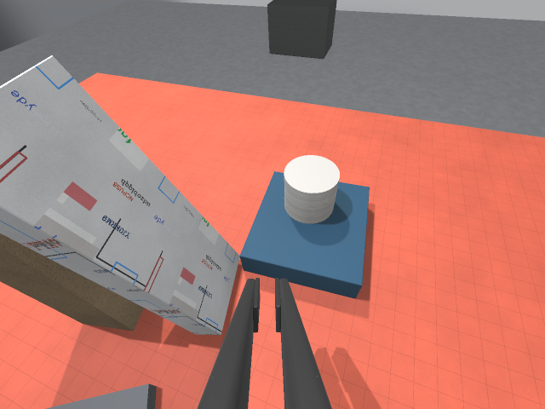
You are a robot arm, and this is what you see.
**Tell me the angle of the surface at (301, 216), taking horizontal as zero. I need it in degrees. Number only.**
90

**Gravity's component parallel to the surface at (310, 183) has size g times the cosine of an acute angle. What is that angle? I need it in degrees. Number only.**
90

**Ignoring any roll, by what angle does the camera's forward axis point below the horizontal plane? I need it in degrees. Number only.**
50

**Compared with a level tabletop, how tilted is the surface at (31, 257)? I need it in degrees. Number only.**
90

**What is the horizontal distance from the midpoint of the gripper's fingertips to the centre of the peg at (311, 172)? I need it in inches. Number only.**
5.1

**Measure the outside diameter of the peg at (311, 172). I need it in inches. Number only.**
2.0

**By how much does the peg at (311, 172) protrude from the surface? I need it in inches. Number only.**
1.8

